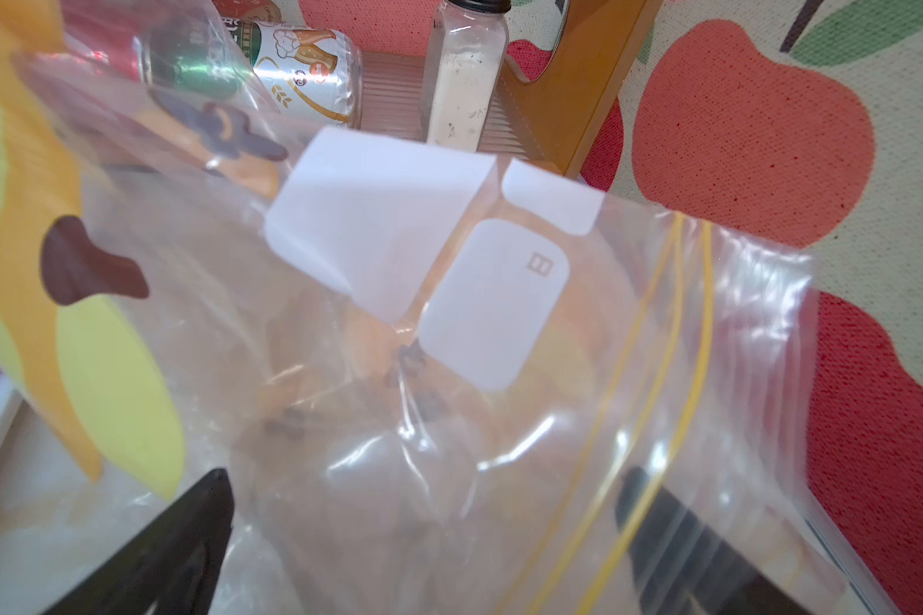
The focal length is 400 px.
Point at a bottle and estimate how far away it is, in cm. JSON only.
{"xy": [470, 27], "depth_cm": 23.6}
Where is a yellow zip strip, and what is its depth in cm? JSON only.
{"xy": [635, 520], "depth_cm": 9.2}
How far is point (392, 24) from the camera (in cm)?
41.0
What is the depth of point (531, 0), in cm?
42.2
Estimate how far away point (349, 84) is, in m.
0.235
